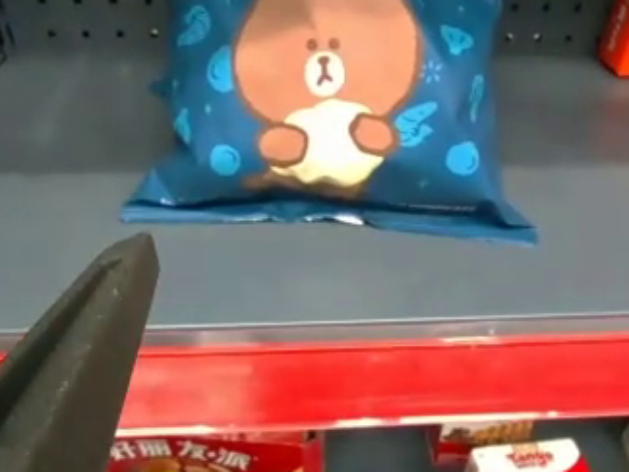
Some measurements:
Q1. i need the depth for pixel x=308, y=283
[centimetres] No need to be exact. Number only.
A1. 30

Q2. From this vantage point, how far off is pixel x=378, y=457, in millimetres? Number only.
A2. 638

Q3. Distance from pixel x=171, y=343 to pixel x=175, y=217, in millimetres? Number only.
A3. 80

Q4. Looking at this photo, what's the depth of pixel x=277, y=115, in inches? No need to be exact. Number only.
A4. 12

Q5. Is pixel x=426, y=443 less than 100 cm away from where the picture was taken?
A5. Yes.

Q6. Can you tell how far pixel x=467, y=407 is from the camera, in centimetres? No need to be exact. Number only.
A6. 29

